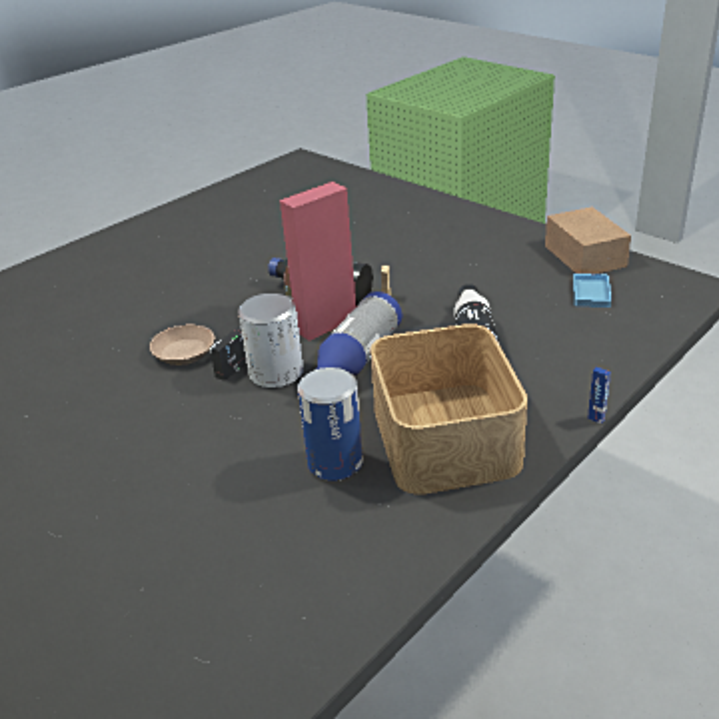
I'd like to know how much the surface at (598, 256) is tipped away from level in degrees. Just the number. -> 90
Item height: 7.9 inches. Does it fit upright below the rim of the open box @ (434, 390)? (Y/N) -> N
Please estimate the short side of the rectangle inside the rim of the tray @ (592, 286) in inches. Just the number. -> 2.0
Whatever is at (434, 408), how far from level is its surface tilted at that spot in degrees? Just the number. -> 0
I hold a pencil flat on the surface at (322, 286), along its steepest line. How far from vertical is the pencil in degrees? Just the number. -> 0
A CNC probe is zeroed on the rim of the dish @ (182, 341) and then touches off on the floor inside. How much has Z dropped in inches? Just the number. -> 0.7
